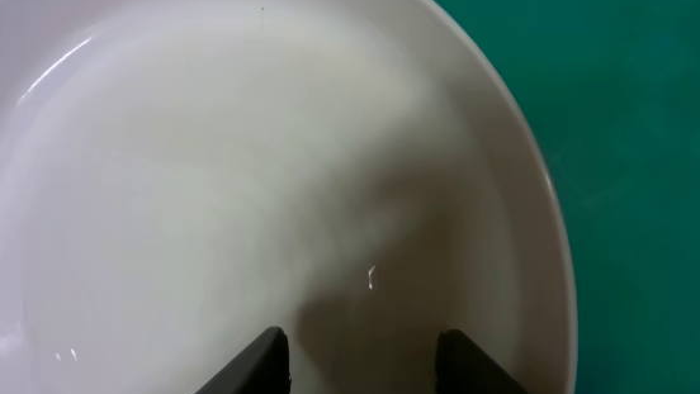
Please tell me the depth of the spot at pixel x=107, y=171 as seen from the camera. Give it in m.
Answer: 0.123 meters.
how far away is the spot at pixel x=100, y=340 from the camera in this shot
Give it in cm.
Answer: 12.0 centimeters.
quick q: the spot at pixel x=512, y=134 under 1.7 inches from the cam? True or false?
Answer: False.
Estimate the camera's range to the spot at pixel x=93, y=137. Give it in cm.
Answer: 12.5 centimeters.
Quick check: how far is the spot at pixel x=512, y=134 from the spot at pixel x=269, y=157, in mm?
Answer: 62 millimeters.
